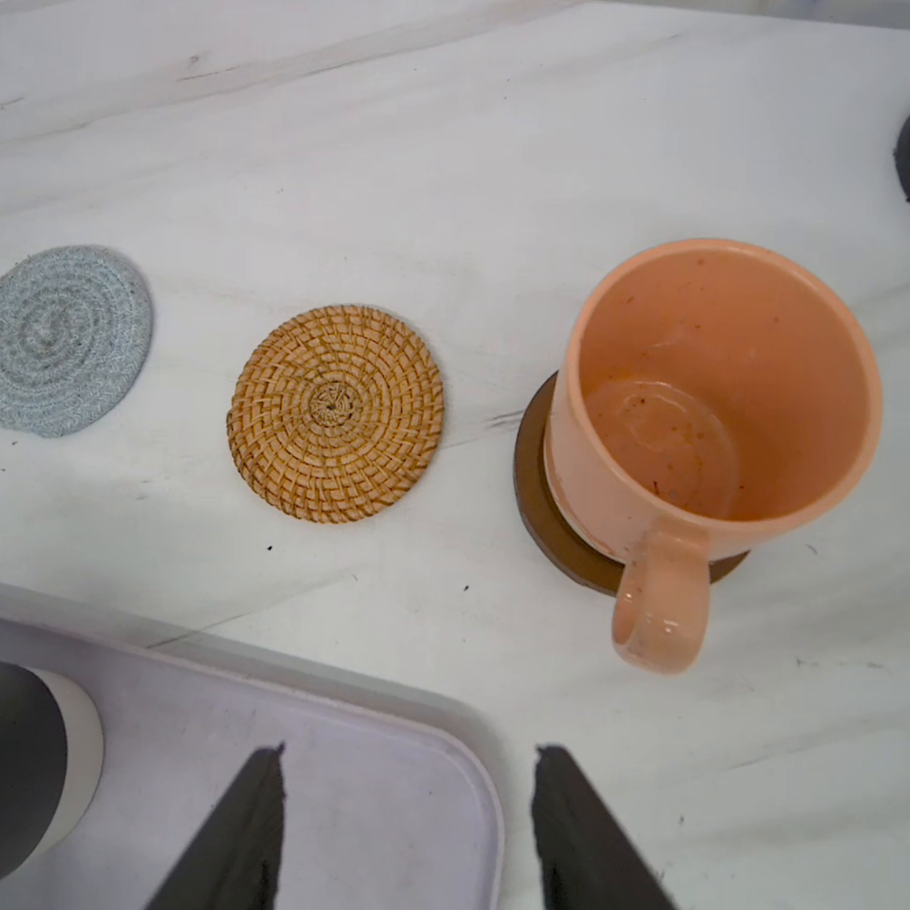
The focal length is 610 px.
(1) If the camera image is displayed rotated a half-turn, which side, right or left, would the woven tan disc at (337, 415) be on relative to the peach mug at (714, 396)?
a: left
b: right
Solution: b
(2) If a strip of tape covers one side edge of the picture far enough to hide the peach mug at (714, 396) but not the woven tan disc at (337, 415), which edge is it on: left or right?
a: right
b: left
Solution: a
